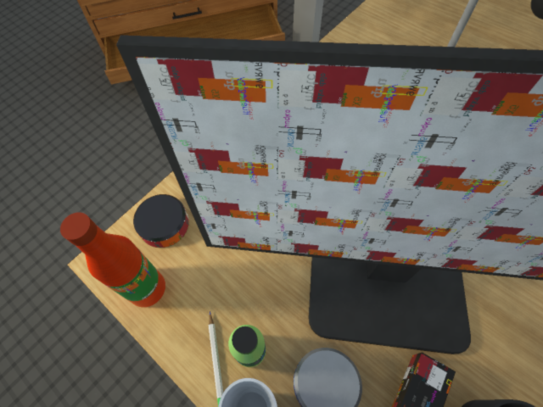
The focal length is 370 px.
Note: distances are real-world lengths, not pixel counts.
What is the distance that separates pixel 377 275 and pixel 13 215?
134.7cm

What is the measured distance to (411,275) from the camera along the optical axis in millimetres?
522

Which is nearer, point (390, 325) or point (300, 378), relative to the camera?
point (300, 378)

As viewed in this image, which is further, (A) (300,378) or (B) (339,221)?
(A) (300,378)

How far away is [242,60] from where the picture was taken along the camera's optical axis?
20.8 cm

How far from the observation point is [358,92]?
221mm

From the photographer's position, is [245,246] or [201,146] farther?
[245,246]

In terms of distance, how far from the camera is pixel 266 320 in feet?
1.77

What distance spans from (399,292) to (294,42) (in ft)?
1.45

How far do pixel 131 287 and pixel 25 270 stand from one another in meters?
1.00

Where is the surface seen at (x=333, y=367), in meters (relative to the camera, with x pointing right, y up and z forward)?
(0.078, -0.210, 0.477)

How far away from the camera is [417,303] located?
0.54 meters

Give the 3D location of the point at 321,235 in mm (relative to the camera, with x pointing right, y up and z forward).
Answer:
(55, -35, 409)

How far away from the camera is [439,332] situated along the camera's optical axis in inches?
20.52

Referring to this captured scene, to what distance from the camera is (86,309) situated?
1.15m

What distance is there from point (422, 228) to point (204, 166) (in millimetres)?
219

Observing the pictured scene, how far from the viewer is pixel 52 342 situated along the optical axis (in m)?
1.10

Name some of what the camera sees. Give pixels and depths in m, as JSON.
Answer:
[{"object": "can", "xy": [161, 220], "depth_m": 0.576}, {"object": "bottle", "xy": [247, 345], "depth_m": 0.424}, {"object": "monitor", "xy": [389, 169], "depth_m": 0.287}]
